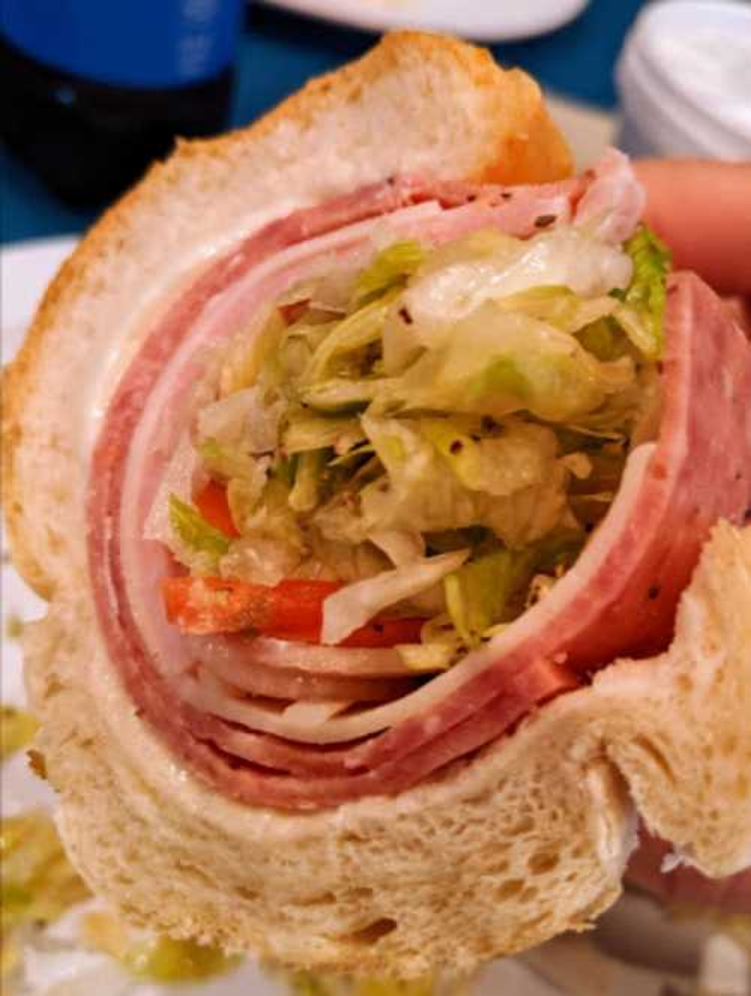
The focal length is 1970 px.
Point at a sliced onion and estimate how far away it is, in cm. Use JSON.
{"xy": [304, 657], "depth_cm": 20.8}
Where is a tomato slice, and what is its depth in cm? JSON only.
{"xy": [271, 612], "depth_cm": 20.7}
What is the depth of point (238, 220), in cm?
24.9
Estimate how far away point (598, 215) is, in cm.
22.0
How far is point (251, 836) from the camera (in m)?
0.217
